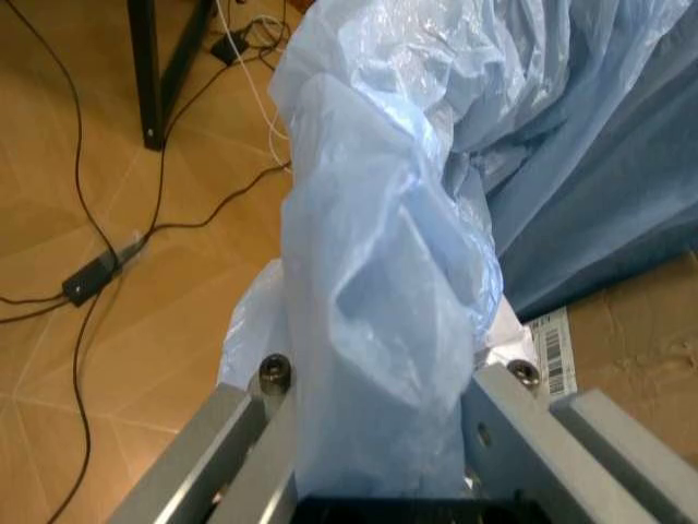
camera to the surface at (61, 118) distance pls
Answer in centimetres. Roughly 110.7 centimetres
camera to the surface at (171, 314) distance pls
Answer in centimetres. Roughly 94.9 centimetres
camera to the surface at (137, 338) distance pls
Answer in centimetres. Roughly 89.6 centimetres
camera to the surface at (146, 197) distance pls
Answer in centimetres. Roughly 108.0 centimetres
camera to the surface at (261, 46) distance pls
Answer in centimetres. Roughly 159.8 centimetres
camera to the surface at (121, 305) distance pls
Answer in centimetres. Roughly 91.8 centimetres
